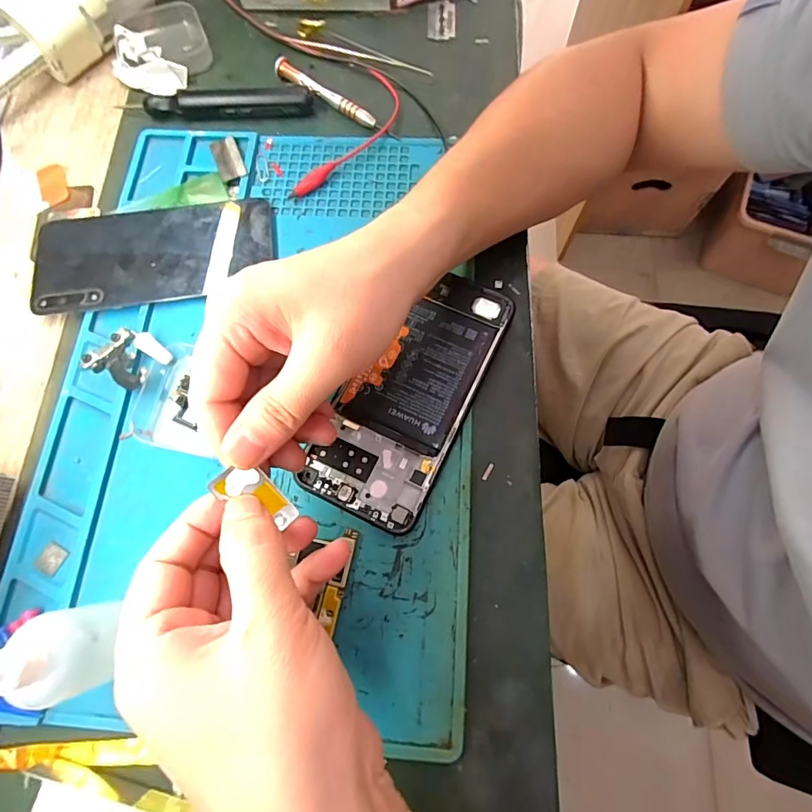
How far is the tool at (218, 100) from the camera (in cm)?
33.2
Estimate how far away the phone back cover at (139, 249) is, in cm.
29.8
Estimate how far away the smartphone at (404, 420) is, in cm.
26.4
